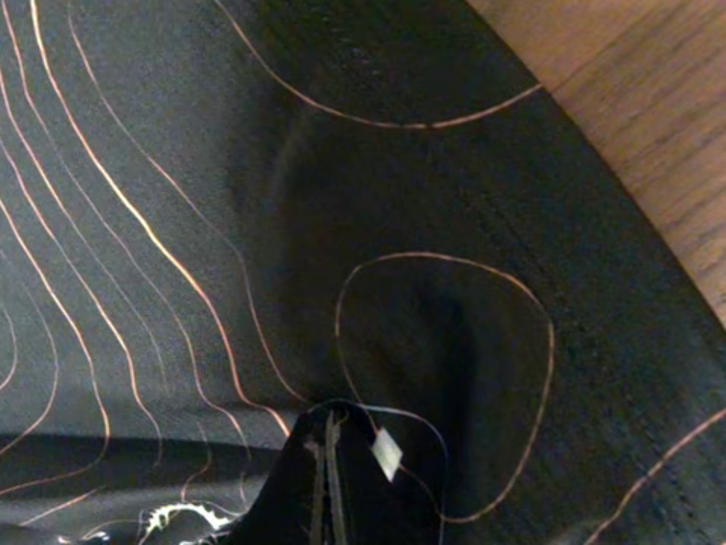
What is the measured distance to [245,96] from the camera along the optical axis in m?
0.089

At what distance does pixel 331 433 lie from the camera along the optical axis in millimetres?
82

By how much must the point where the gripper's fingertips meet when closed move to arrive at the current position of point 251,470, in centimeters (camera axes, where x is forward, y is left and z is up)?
(1.3, 1.7, -0.9)

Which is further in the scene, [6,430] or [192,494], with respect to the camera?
[6,430]

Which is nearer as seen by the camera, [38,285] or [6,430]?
[38,285]

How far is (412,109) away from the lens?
81mm

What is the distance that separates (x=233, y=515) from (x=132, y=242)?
0.066m

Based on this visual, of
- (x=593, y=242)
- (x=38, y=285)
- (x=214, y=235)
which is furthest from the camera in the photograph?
(x=38, y=285)

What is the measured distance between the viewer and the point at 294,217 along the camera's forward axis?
0.092 m

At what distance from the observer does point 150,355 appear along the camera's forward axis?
11.1 cm

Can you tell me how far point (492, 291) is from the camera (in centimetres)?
8.3

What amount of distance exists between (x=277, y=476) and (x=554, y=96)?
6.8cm

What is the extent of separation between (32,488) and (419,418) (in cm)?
11.9

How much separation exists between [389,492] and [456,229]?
4.2 centimetres

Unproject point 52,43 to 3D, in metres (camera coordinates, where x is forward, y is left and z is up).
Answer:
(0.100, 0.067, 0.049)

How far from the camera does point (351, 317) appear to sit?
0.094 m

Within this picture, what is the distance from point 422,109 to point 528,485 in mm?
66

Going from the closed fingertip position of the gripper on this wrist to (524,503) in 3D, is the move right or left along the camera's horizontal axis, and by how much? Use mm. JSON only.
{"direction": "right", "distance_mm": 35}

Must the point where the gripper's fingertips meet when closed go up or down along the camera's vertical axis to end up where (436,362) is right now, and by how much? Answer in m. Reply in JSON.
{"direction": "up", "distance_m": 0.018}

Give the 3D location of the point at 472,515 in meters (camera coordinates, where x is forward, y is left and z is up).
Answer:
(0.091, -0.020, -0.044)

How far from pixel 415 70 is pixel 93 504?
5.20 inches

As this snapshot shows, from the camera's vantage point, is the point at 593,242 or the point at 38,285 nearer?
the point at 593,242

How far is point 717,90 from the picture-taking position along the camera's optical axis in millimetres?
68

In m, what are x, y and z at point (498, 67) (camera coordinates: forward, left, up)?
(0.075, -0.020, 0.031)

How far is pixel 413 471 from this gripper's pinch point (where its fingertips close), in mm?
18

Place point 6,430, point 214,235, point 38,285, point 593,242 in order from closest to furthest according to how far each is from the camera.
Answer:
point 593,242, point 214,235, point 38,285, point 6,430

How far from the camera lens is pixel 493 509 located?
3.52 inches
